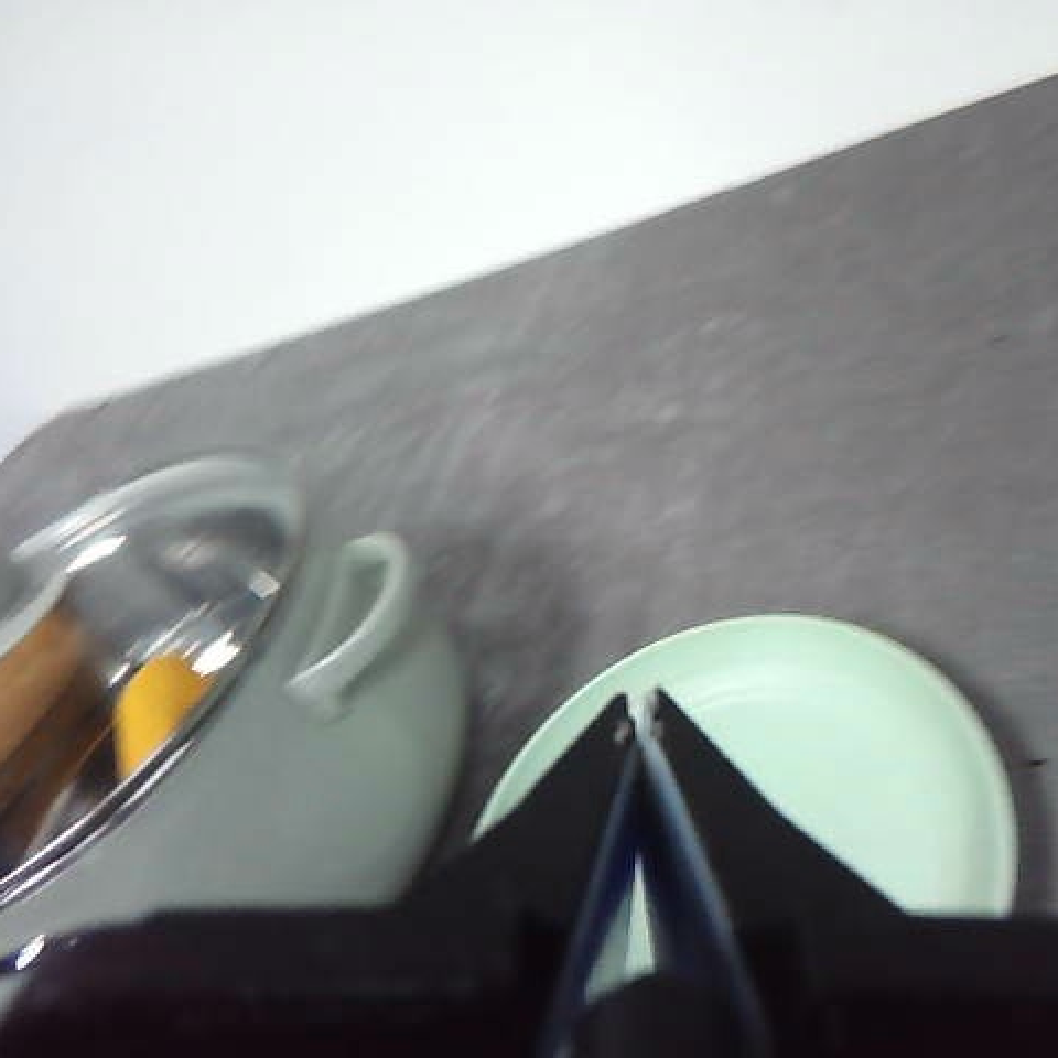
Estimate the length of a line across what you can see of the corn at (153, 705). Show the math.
Actual span: about 4.8 cm
Opposite edges: (115, 749), (189, 665)
Span in the image = sqrt((189 - 115)^2 + (749 - 665)^2) = 112 px
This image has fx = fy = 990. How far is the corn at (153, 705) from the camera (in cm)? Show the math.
Distance = focal length * actual span / span in the image = 990 * 4.8 / 112 = 42.4 cm
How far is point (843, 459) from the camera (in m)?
0.490
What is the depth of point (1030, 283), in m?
0.520
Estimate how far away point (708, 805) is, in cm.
9.7
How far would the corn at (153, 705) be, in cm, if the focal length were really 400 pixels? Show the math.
Distance = focal length * actual span / span in the image = 400 * 4.8 / 112 = 17.1 cm
